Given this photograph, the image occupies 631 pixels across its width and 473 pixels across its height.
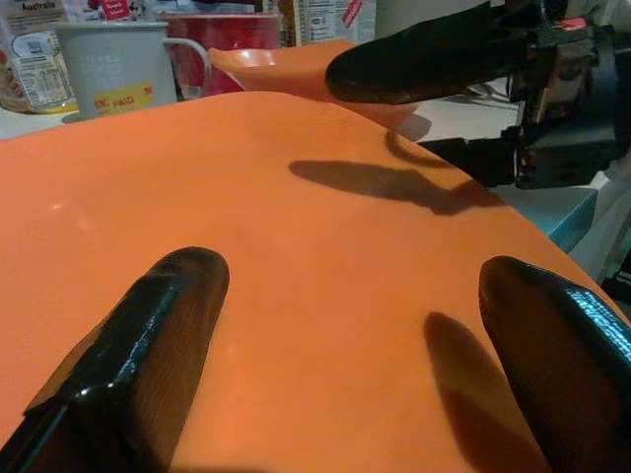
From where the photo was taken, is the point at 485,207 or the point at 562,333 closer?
the point at 562,333

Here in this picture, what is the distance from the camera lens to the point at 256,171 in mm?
171

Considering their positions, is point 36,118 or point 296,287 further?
point 36,118

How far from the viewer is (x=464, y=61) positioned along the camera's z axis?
14.1 centimetres

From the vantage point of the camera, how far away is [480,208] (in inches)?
5.69

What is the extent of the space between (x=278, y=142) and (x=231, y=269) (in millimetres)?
85

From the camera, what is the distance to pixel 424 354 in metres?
0.098

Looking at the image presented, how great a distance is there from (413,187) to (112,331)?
4.86 inches

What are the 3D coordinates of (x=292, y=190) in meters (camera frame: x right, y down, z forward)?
(-0.011, -0.019, 0.163)

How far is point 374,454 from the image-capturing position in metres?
0.077

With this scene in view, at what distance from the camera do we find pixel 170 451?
6.9 centimetres

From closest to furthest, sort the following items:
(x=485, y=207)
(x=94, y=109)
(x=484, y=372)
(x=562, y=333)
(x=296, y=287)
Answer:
(x=562, y=333) → (x=484, y=372) → (x=296, y=287) → (x=485, y=207) → (x=94, y=109)

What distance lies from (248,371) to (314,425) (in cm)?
1.9

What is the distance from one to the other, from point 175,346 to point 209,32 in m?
0.389

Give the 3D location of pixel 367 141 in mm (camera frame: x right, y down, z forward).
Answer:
(22, -43, 181)

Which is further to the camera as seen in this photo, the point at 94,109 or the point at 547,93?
the point at 94,109

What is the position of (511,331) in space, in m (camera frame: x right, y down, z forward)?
(0.040, 0.020, 0.083)

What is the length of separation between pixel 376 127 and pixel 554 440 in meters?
0.146

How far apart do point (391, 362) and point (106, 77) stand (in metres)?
0.306

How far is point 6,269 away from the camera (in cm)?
11.1

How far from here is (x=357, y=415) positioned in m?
0.085

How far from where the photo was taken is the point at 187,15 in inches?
14.85

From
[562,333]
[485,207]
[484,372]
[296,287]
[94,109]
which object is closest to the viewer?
[562,333]
